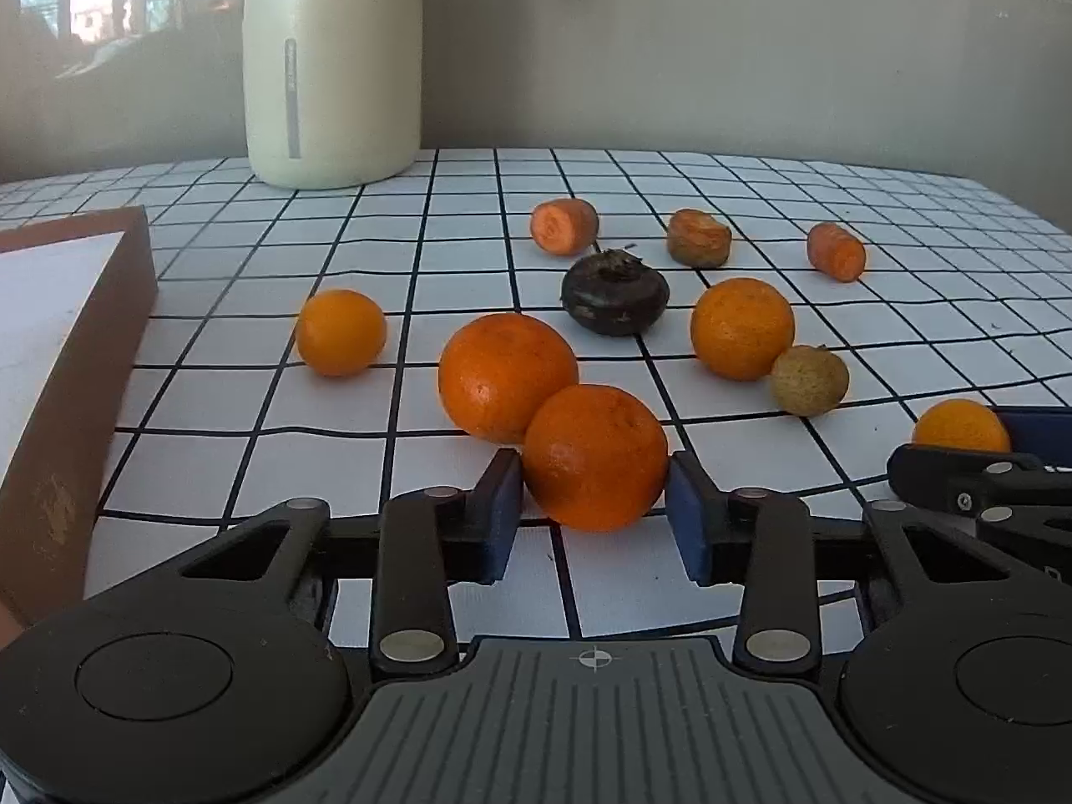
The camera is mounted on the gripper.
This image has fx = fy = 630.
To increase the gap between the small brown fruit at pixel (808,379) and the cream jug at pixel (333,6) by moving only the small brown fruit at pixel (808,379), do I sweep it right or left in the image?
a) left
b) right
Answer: b
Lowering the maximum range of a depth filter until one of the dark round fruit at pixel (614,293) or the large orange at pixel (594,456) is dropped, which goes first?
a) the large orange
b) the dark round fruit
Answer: b
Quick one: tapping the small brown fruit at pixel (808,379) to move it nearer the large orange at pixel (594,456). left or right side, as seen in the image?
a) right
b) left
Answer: a
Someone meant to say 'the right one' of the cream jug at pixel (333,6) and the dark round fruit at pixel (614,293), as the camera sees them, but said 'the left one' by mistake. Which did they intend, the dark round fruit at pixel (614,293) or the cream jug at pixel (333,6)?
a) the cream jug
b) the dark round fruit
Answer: b
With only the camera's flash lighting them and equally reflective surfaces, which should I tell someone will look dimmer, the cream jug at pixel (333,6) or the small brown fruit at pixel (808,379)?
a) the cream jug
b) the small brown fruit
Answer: a
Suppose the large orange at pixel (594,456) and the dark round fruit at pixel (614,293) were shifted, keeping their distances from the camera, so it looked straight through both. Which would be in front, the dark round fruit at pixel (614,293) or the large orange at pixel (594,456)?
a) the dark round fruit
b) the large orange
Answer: b
